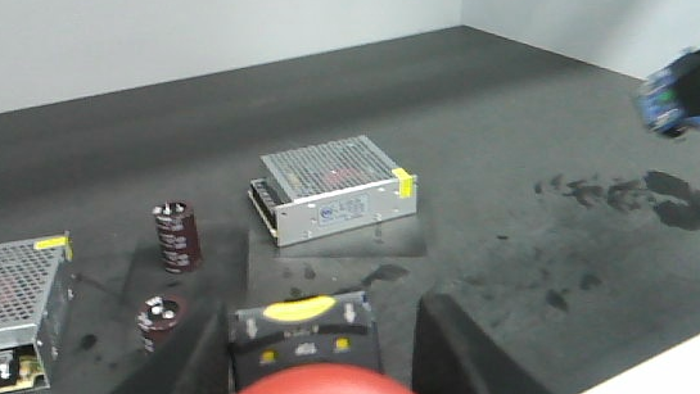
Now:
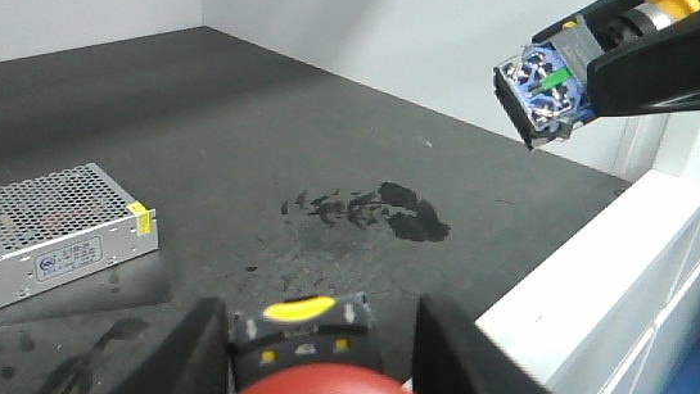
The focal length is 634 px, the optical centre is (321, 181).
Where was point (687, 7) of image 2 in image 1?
out of view
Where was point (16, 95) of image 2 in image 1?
[299, 85]
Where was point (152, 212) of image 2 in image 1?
[414, 177]
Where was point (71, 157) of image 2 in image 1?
[346, 131]
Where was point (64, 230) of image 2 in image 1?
[341, 186]
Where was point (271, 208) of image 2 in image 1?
[525, 187]
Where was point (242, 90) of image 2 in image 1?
[498, 81]
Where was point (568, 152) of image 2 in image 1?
out of view
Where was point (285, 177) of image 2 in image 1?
[540, 160]
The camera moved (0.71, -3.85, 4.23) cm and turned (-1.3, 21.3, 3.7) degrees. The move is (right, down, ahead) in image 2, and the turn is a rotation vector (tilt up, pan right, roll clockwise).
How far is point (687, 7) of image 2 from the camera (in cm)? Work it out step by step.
Match in image 1: out of view, so can't triangulate
Depth ≈ 24.5 cm
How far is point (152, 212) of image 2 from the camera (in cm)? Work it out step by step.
Match in image 1: (414, 177)
Lens distortion: small
Corrected for the turn = (414, 177) rotated by (1.3, -21.3, -3.7) degrees = (174, 164)
Shift in y = 164 - 212 = -48 px
Pixels from centre = 164 - 181 = -17 px
Depth = (focal length × move down - pixels from centre × move ahead) / shift = (634 × (-3.85) - (-17) × 4.23) / (-48) = (-2440.9 - (-71.91)) / (-48) = -2368.99 / (-48) = 49.4 cm
